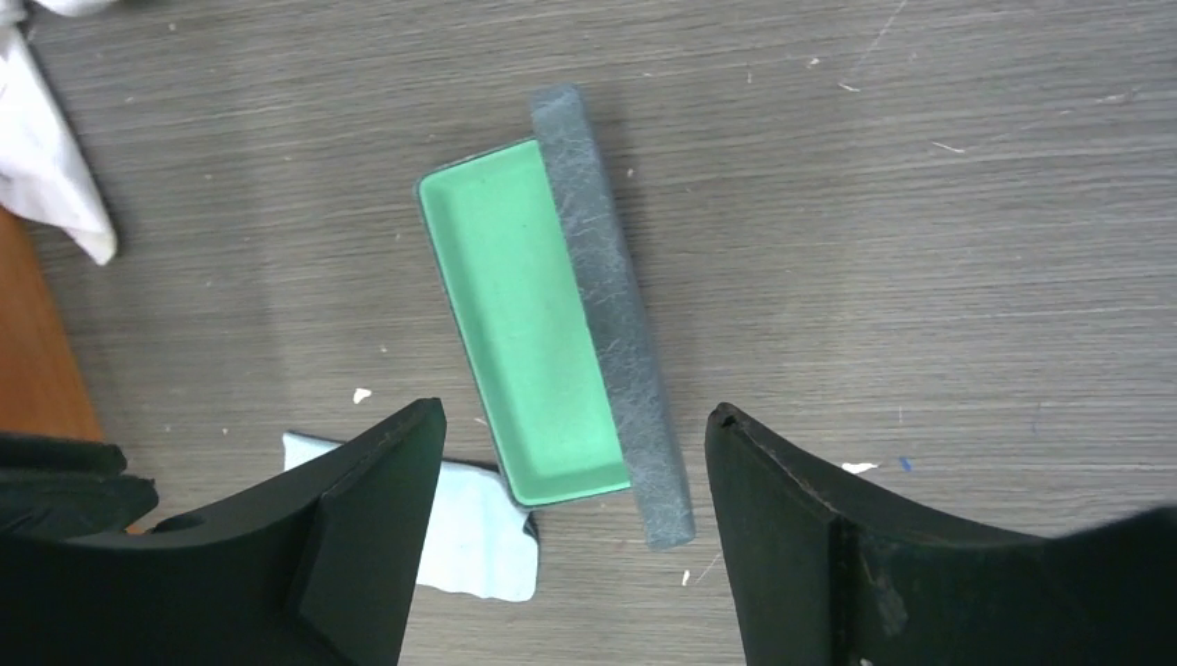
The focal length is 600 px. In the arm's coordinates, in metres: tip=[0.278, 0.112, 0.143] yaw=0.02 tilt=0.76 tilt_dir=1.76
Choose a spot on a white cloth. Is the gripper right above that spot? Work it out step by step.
White cloth: at (479, 554)
Where the gripper would land: (595, 377)
Offset right in the picture ≈ -0.070 m
Offset up in the picture ≈ -0.111 m
Picture right, in the arm's axes = (cos(yaw), sin(yaw)) = (cos(0.02), sin(0.02)) = (1.000, 0.020)
Picture up, in the arm's axes = (-sin(yaw), cos(yaw)) = (-0.020, 1.000)
Move = offset right × picture right + offset up × picture up = -0.070 × (1.000, 0.020) + (-0.111) × (-0.020, 1.000) = (-0.068, -0.112) m
New position = tip + move = (0.278, 0.112) + (-0.068, -0.112) = (0.210, 0.000) m
Distance to move = √((-0.068)² + (-0.112)²) = 0.131 m
Lined up (within 0.02 m)? 0.131 ≥ 0.02, so no
